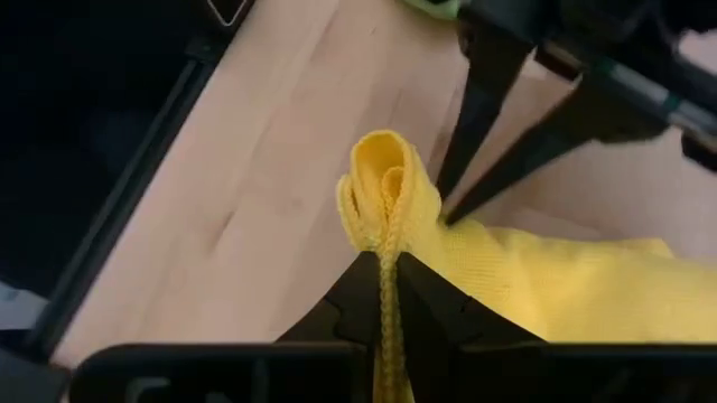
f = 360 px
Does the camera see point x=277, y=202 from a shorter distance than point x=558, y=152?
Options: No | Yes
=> No
